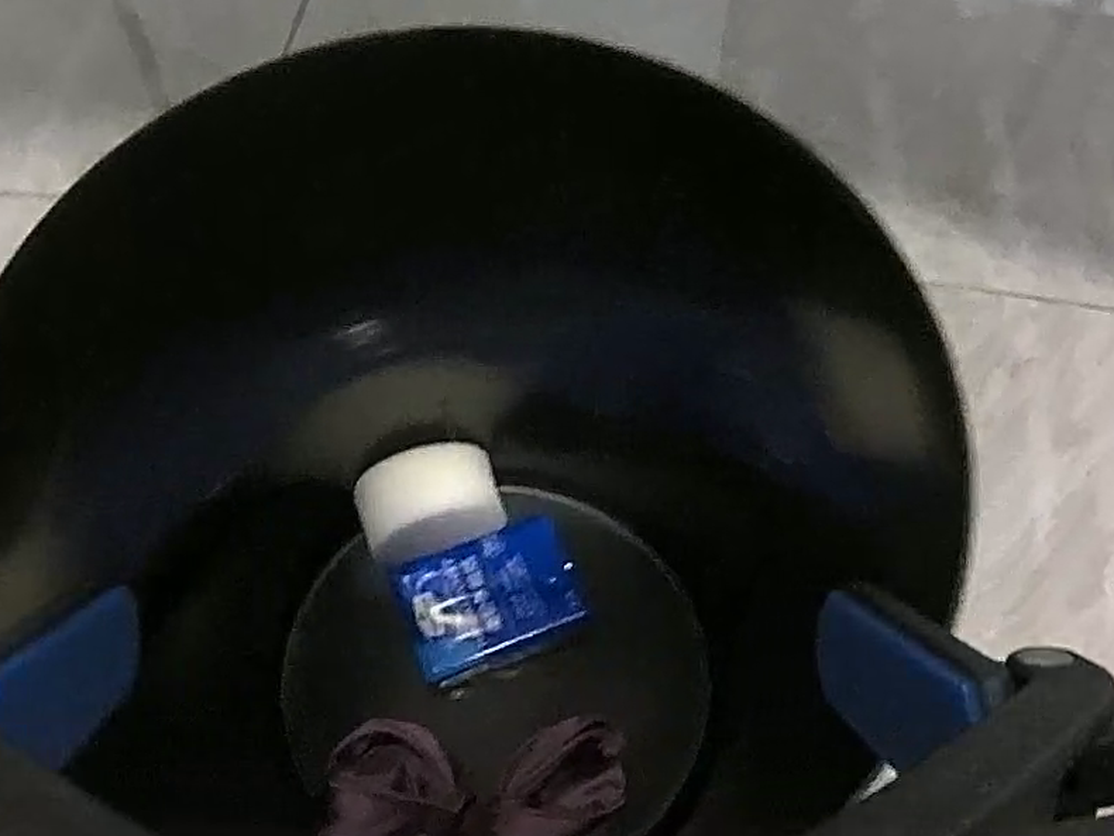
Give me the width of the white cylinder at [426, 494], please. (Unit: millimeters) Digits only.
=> 59
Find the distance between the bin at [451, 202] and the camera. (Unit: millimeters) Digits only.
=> 296
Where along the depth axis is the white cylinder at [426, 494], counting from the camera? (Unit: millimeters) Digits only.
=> 424
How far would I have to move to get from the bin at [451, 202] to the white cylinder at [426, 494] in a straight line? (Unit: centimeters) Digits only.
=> 16.4
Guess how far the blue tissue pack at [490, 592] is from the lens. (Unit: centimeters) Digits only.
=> 42.5
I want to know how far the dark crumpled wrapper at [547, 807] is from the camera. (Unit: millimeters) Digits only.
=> 374
